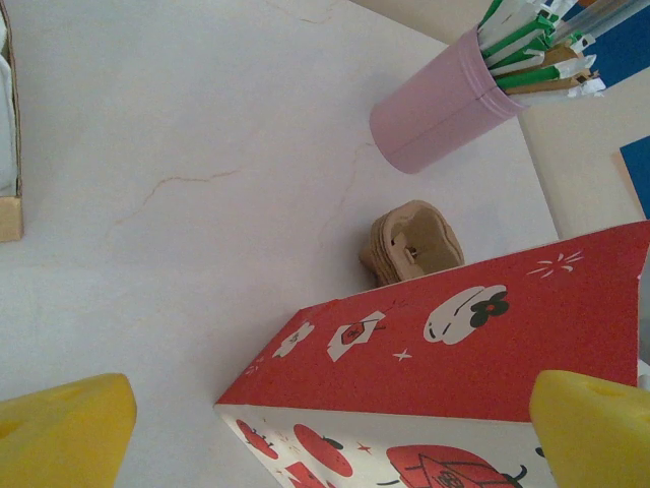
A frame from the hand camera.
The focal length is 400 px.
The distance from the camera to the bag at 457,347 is 151 mm.
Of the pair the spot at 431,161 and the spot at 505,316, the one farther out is the spot at 431,161.
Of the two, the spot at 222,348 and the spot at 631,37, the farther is the spot at 631,37.
